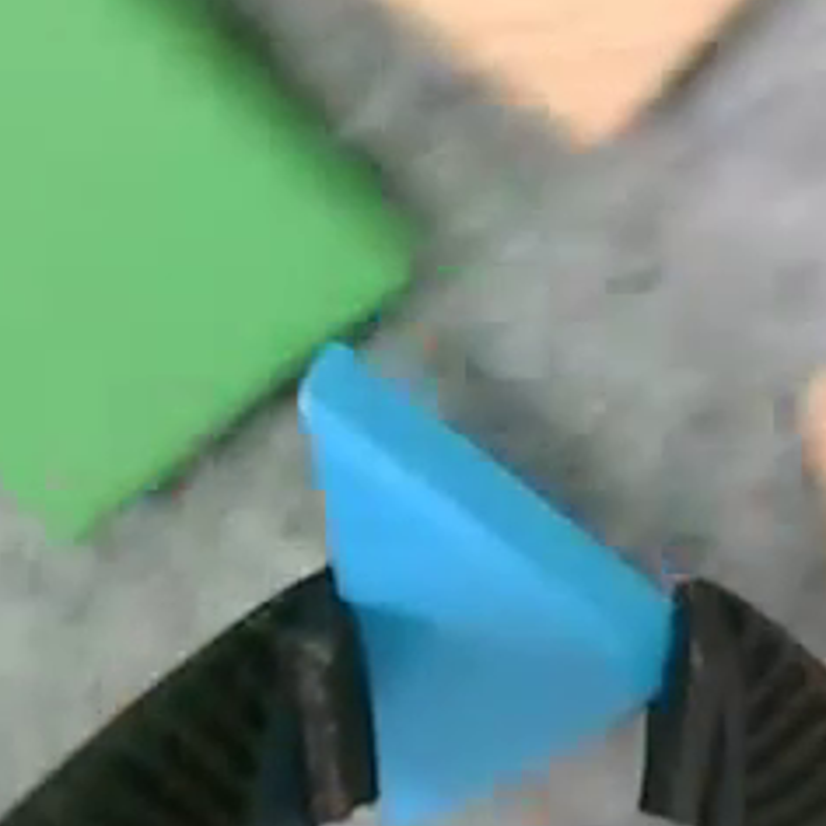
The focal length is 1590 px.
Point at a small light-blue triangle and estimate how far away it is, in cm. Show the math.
Location: (460, 551)
Opposite edges: (338, 592), (595, 539)
Apparent size = √((595 − 338)² + (592 − 539)²) = 262 px
Real size ≈ 1.9 cm
Distance = focal length × real size / apparent size = 1590 × 1.9 / 262 = 11.5 cm
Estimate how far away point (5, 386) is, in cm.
11.5
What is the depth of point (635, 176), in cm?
11.3
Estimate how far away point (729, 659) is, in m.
0.112
